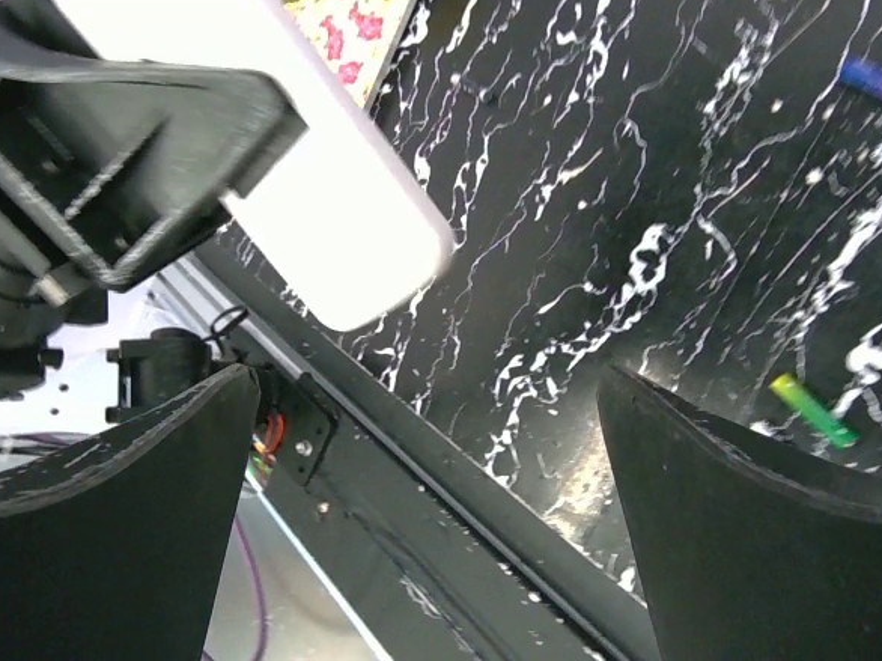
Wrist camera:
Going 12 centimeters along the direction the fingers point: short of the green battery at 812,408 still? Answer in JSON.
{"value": false}

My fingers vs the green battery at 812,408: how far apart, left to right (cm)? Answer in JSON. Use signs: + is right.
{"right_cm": 19.2}

